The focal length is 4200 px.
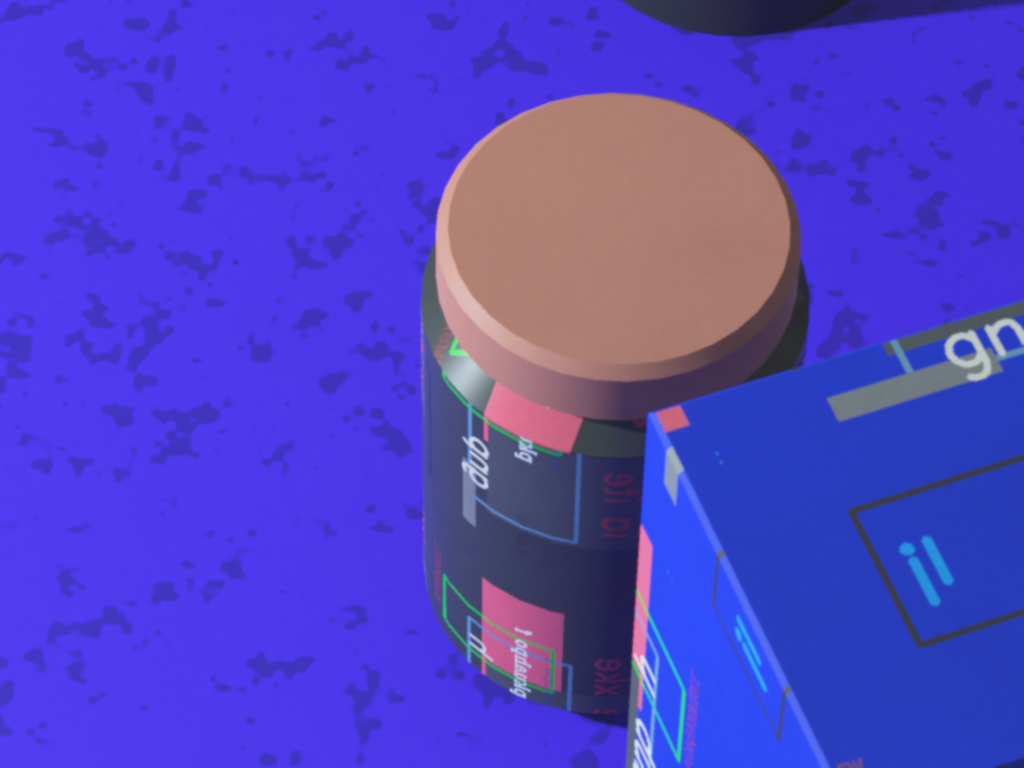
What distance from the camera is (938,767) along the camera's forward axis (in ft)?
1.760

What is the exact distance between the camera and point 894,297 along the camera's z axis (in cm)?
83.3

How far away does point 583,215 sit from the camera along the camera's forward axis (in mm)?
707

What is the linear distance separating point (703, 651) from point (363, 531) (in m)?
0.227

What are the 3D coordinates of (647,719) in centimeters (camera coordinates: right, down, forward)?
(2.0, 5.0, 62.2)

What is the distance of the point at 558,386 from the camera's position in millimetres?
693

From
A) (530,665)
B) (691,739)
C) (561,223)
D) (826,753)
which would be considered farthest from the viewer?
(530,665)

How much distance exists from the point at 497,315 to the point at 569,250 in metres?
0.018

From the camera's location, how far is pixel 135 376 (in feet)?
2.689

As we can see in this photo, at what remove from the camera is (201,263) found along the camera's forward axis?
0.836 m

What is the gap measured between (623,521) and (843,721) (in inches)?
7.08

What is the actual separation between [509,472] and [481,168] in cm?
5.2

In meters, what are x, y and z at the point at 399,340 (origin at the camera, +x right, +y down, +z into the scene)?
(-0.022, -0.009, 0.825)

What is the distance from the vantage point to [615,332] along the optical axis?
0.692 metres

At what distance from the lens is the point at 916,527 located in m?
0.558

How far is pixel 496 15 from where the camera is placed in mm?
875

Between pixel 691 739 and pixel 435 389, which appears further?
pixel 435 389

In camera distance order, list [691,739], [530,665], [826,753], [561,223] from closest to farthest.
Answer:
[826,753] → [691,739] → [561,223] → [530,665]

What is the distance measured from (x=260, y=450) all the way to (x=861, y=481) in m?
0.265

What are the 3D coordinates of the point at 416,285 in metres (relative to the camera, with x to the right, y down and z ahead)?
(-0.019, -0.020, 0.833)

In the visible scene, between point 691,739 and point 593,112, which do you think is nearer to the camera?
point 691,739

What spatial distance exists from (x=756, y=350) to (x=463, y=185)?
5.7 cm

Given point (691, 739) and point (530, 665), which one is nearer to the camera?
point (691, 739)
